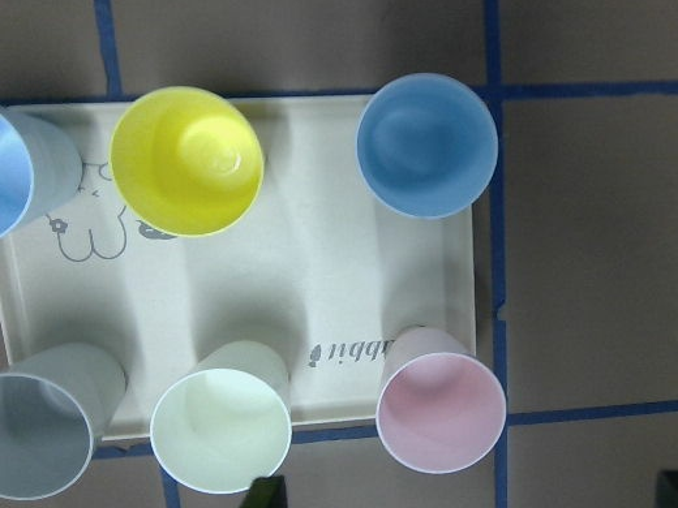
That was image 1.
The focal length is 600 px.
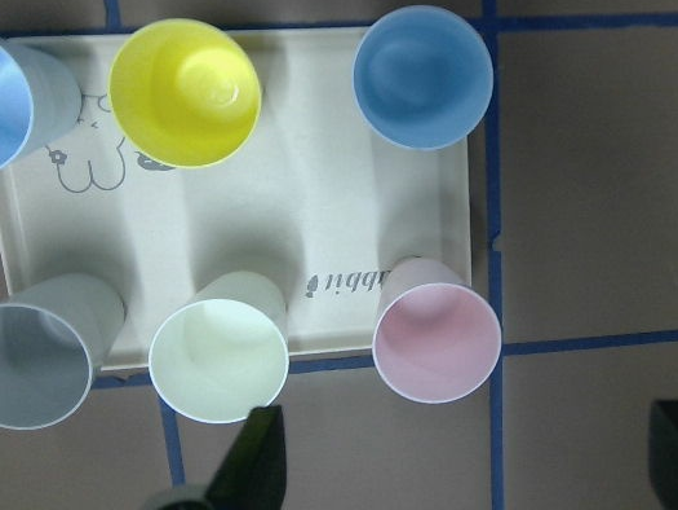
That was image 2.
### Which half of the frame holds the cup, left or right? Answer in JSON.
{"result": "left"}

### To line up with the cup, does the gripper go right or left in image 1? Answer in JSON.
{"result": "left"}

